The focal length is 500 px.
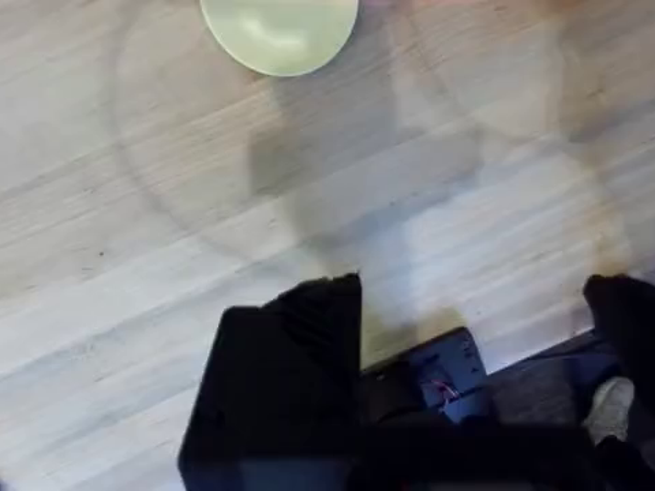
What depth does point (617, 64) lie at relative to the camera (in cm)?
41.3

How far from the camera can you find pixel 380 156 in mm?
424

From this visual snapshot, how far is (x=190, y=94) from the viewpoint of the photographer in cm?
39.5

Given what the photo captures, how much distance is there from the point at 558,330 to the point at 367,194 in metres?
0.257

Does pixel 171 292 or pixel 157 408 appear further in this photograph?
pixel 157 408

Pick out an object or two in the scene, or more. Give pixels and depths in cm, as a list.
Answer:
- round disc (280, 30): 38.0 cm

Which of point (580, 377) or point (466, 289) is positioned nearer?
point (466, 289)

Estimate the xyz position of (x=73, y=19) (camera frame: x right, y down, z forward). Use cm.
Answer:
(-18.1, -16.1, 37.1)

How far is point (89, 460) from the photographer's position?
0.508 meters

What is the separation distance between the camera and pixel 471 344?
0.488 metres

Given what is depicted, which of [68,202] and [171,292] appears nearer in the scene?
[68,202]

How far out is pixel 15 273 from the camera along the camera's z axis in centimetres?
43.3

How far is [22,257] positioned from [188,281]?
0.133m

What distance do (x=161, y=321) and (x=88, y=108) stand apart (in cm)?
18.9

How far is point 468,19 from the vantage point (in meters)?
0.391

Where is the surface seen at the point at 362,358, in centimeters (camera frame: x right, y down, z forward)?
(3.5, 11.3, 49.6)

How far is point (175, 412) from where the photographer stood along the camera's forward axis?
49.8 cm

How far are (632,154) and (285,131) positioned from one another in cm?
31.8
